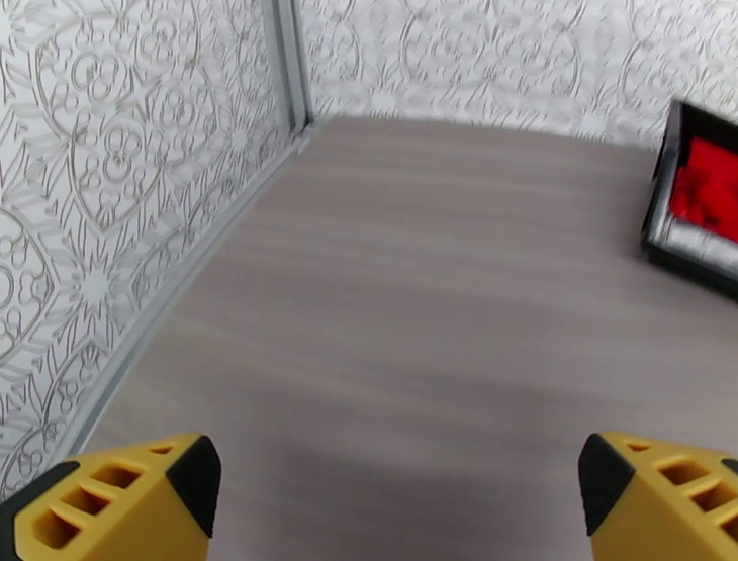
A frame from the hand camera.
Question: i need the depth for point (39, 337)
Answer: 0.223 meters.

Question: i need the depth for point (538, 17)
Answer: 0.337 meters.

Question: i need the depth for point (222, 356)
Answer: 0.224 meters.

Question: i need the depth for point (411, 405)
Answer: 0.195 meters.

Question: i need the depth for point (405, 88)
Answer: 0.440 meters.

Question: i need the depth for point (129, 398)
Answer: 0.203 meters.

